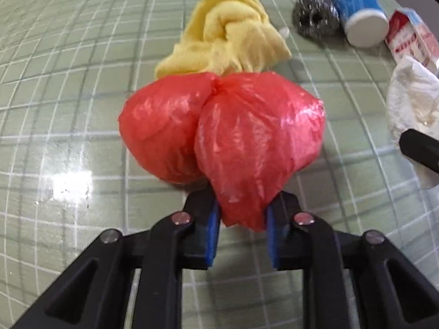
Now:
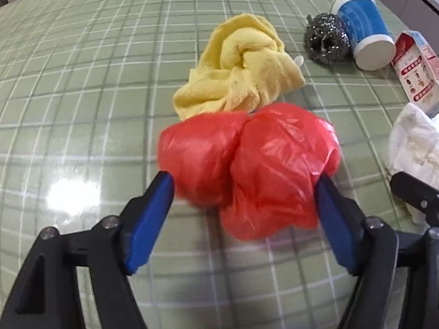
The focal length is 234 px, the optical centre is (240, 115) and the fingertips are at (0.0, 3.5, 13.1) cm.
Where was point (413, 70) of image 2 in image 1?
[407, 47]
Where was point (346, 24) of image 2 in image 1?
out of view
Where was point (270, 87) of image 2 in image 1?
[253, 58]
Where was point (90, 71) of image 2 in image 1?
[77, 51]
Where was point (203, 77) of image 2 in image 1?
[185, 50]
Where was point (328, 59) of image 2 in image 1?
[317, 35]
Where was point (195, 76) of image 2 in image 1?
[177, 50]
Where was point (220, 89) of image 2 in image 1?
[201, 61]
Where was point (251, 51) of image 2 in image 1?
[233, 23]
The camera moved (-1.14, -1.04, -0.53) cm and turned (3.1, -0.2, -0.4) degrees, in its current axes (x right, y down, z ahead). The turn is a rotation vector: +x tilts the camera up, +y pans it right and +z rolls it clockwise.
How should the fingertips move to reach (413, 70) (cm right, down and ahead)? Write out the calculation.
Same point in image 1: (407, 47)
Lens distortion: too large to triangulate
Depth ≈ 21.2 cm
Right of the camera ≈ 20.0 cm
Down from the camera ≈ -5.3 cm
Offset = (right, down, depth) - fingertips = (20.0, -5.3, 21.2) - (0.0, 3.5, 13.1) = (20.0, -8.8, 8.1) cm
Between the fingers? no
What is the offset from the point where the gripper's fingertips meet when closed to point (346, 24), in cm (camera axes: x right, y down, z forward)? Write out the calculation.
Same point in image 1: out of view, so can't triangulate
Depth ≈ 22.5 cm
Right of the camera ≈ 11.7 cm
Down from the camera ≈ -10.1 cm
Offset = (right, down, depth) - fingertips = (11.7, -10.1, 22.5) - (0.0, 3.5, 13.1) = (11.7, -13.6, 9.4) cm
Between the fingers? no
